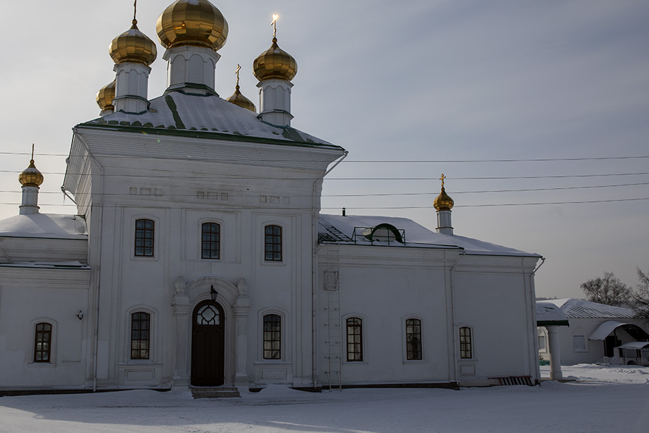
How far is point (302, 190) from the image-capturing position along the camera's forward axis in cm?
2013

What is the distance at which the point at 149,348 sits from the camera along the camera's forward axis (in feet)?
58.5

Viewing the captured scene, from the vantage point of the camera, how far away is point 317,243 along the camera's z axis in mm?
20386

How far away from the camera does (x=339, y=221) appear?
78.3ft

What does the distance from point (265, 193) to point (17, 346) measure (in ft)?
25.7

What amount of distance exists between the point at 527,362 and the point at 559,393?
132 inches

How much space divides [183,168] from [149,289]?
11.3 ft

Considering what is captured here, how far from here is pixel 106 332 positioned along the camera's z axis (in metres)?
17.4

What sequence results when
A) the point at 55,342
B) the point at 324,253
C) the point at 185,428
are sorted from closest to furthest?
the point at 185,428 < the point at 55,342 < the point at 324,253

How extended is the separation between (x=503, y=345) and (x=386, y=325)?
460cm

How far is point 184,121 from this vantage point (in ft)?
63.6

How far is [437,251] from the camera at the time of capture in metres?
22.1

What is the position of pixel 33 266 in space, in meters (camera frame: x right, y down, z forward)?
(-7.50, 1.29, 17.00)

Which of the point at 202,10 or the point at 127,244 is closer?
the point at 127,244

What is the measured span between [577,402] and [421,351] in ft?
17.4

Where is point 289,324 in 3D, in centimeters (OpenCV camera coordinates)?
(-101, 306, 1943)

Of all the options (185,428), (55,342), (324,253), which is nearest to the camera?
(185,428)

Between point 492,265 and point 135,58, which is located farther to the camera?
point 492,265

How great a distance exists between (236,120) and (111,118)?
3.81m

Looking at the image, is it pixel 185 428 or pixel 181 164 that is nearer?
pixel 185 428

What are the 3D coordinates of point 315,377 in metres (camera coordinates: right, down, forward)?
(-0.28, 4.60, 19.59)

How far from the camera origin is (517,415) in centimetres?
1445

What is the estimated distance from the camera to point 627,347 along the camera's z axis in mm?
36465
